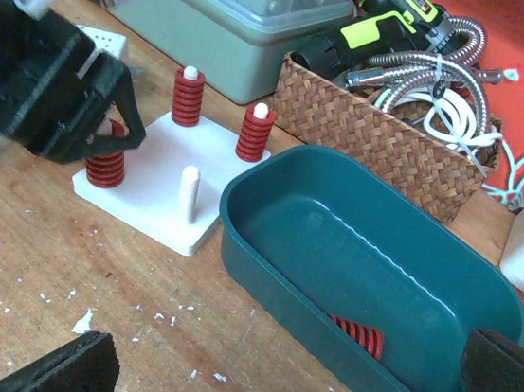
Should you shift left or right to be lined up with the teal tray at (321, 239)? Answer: right
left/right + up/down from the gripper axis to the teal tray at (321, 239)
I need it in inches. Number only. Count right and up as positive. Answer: 1.2, -4.2
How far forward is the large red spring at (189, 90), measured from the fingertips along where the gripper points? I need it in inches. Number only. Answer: 12.1
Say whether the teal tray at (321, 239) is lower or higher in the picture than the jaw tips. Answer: higher
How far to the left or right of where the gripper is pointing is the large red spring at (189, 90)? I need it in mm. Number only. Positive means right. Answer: -102
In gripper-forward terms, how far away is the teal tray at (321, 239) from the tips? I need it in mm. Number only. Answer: 245
